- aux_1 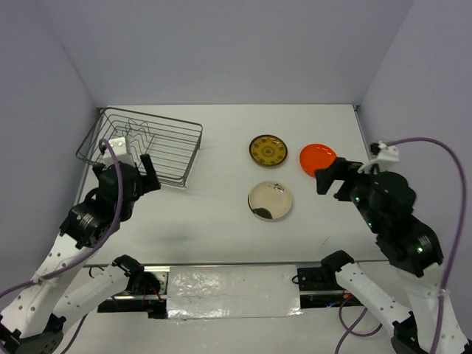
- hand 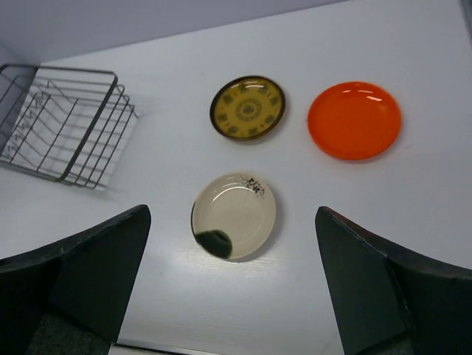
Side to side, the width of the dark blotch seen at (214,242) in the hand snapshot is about 41 mm.
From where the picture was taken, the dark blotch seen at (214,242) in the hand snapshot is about 497 mm away.
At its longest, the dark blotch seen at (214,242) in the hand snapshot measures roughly 62 mm.
